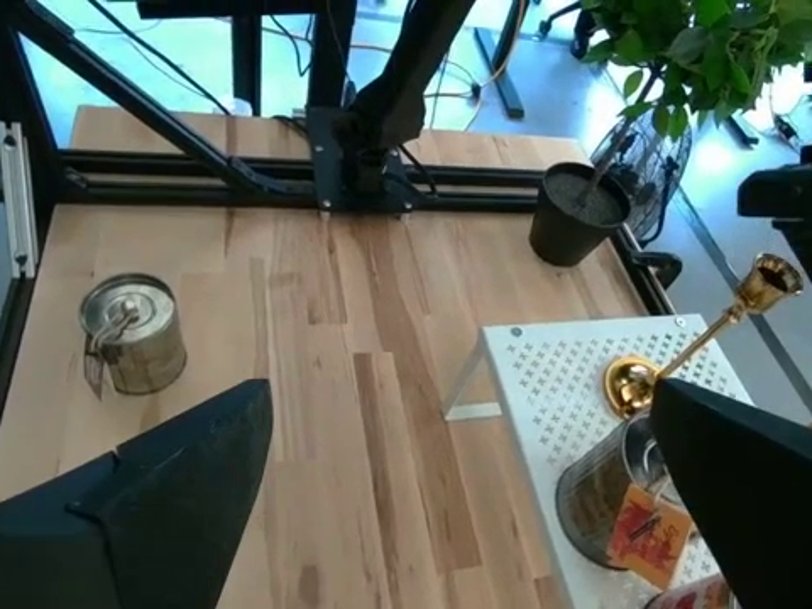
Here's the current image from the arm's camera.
the squat silver cylinder at (131, 327) distance from fingertips:
44 cm
